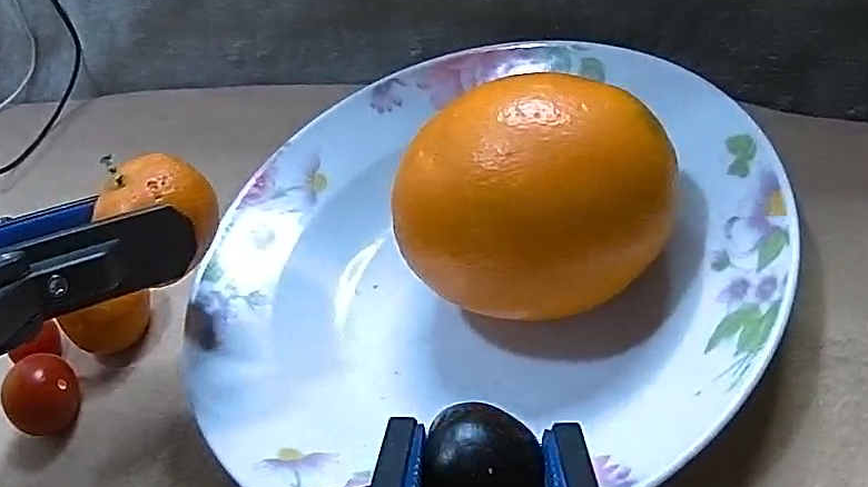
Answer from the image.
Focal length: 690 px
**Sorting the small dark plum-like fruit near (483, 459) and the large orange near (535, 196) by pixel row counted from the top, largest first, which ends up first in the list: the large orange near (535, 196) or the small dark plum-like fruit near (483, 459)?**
the small dark plum-like fruit

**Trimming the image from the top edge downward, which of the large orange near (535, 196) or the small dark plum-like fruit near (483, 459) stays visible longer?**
the small dark plum-like fruit

